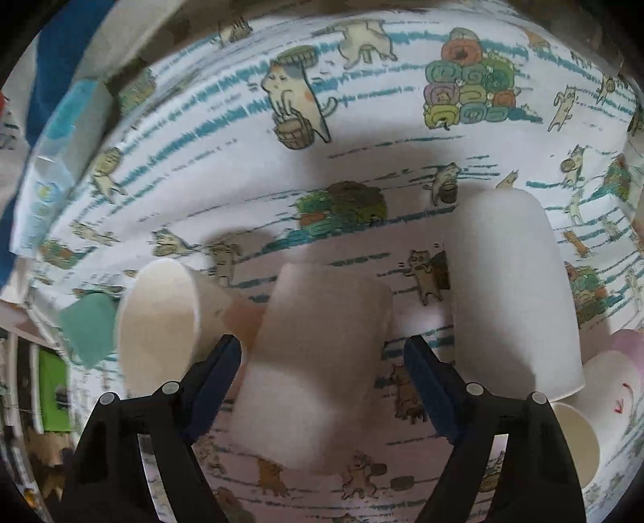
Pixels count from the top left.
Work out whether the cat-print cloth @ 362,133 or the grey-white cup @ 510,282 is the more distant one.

cat-print cloth

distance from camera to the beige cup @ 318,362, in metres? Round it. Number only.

0.11

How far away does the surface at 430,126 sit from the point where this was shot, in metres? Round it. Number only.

0.11

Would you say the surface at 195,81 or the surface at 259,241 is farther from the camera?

surface at 259,241

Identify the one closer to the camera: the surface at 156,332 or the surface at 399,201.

surface at 156,332

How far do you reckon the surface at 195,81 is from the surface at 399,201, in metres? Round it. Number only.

0.17

